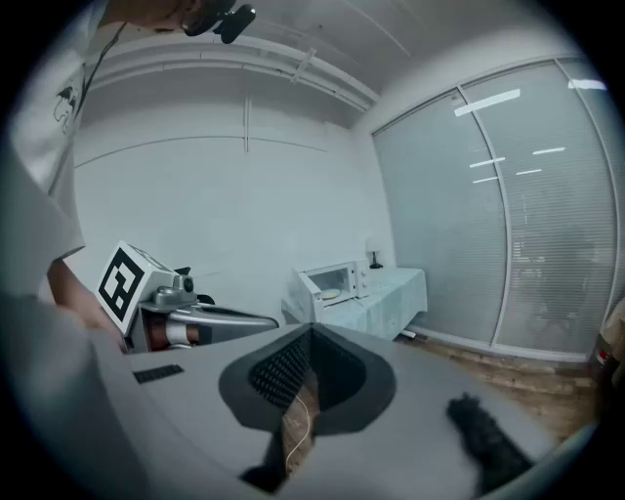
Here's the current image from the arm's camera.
Of pixel column 439, row 234 and pixel column 361, row 143, the one in front from the camera's view is pixel column 439, row 234.
Pixel column 328, row 217 lies at roughly 1.37 m from the camera.
From the camera's viewpoint, the farther of pixel column 350, row 177 and pixel column 241, row 228 is pixel column 350, row 177.
The z-distance from the camera to pixel column 412, row 283 is 1.09 m.
Pixel column 307, row 191 appears at a camera distance of 1.26 m.
The actual distance between pixel column 412, row 283 and pixel column 241, row 228 is close to 1.42 m.
